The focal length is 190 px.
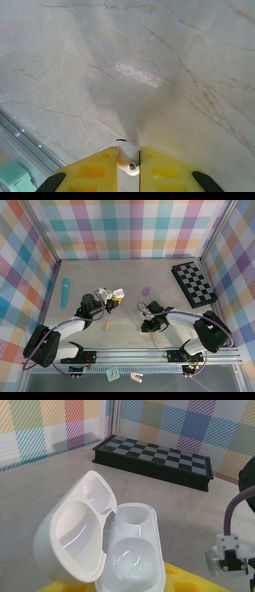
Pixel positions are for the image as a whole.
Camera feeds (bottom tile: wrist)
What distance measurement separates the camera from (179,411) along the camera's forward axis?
698 mm

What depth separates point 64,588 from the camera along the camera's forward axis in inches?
2.55

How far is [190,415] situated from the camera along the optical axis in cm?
68.2

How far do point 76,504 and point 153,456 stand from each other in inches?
21.94

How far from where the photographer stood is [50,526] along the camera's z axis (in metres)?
0.049

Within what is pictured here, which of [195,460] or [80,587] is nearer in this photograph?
[80,587]

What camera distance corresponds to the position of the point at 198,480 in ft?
1.760

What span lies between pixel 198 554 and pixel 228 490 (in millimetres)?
306

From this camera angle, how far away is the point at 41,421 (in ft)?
1.866

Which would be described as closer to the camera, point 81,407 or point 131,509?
point 131,509

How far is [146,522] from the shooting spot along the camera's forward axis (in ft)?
0.293

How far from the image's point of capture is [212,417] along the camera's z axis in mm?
648

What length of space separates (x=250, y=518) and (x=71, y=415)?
0.619 m

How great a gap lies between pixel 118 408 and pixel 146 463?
0.378 metres

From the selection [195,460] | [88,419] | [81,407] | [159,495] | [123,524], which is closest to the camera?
[123,524]

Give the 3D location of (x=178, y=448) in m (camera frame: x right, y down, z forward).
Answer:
(0.200, -0.184, 0.753)

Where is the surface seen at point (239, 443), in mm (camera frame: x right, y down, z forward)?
(370, -174, 633)
